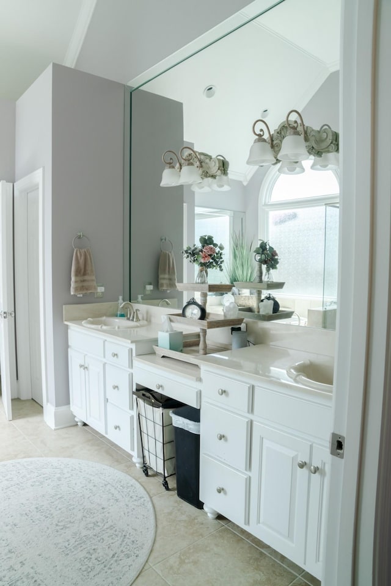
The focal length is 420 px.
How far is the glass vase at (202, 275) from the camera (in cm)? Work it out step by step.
Opposite edges: (201, 266), (201, 283)
Real span ~ 10.8 cm
Span in pixels = 283 - 266 = 17 px
Distance = focal length * real span / span in pixels = 420 * 10.8 / 17 = 266.8 cm
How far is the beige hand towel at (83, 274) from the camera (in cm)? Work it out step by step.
Opposite edges: (83, 248), (83, 294)
Real span ~ 37.2 cm
Span in pixels = 294 - 248 = 46 px
Distance = focal length * real span / span in pixels = 420 * 37.2 / 46 = 339.7 cm
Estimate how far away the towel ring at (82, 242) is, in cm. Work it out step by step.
Opposite edges: (72, 243), (90, 243)
Real span ~ 14.8 cm
Span in pixels = 90 - 72 = 18 px
Distance = focal length * real span / span in pixels = 420 * 14.8 / 18 = 345.3 cm
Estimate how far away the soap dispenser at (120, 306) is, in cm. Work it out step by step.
Opposite edges: (121, 295), (121, 317)
Real span ~ 18.9 cm
Span in pixels = 317 - 295 = 22 px
Distance = focal length * real span / span in pixels = 420 * 18.9 / 22 = 360.8 cm
